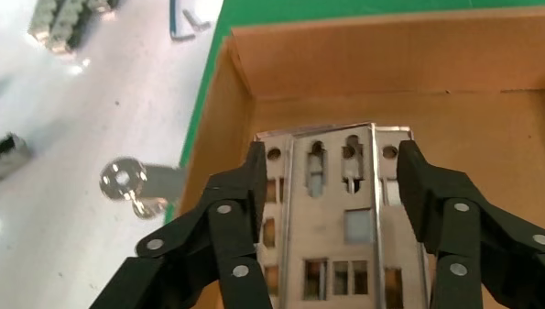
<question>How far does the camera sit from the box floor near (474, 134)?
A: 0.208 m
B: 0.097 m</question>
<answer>A</answer>
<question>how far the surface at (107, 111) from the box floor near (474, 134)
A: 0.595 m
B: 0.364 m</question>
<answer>B</answer>
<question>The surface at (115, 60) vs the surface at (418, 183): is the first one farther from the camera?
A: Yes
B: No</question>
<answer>A</answer>
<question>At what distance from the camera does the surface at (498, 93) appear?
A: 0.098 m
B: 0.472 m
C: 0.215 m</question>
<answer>C</answer>
